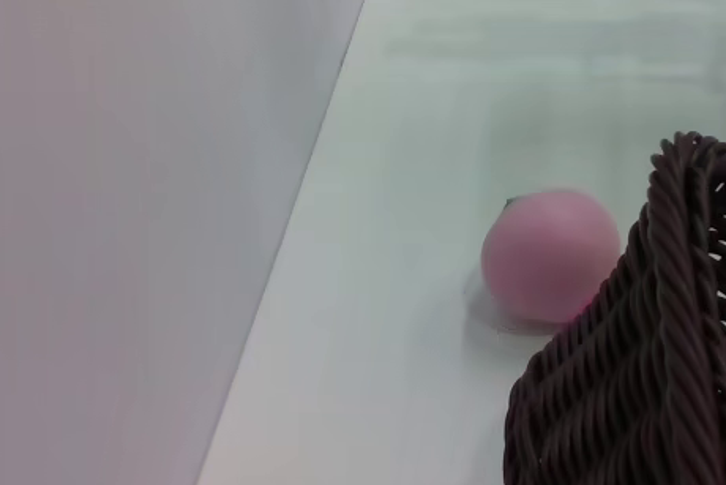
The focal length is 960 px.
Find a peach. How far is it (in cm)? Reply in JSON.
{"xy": [550, 253], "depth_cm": 42.7}
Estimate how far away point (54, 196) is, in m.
0.317
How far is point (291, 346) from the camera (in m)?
0.465
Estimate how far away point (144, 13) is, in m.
0.380
